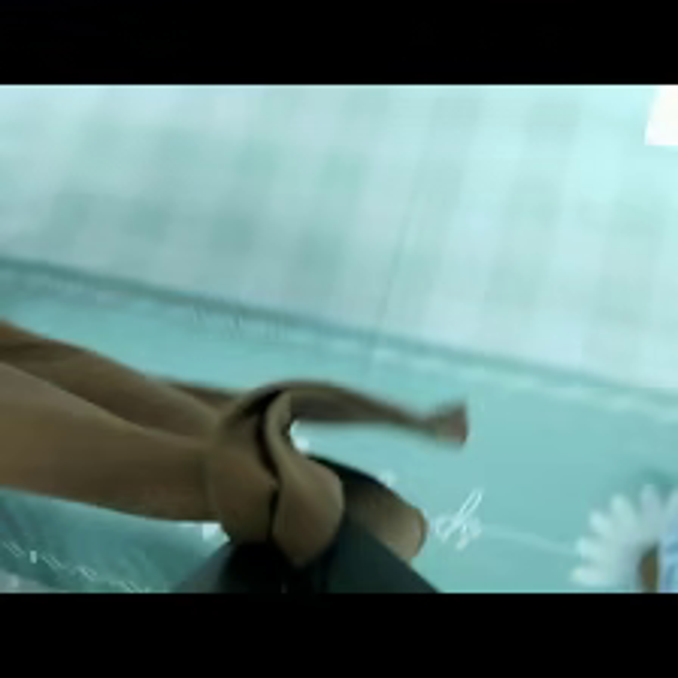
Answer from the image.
Query: Which is farther away in this picture, the surface at (422, 167) or the surface at (152, 543)?
Result: surface at (422, 167)
Query: What is the distance between the camera and the surface at (313, 161) in inches? Number only.
Result: 24.3
Query: For this image, determine the depth of the surface at (404, 325). Use inches. Number only.
Result: 22.1
Query: Estimate the real-world distance between the surface at (422, 167) and the surface at (534, 128). Use inches. Number only.
Result: 3.8
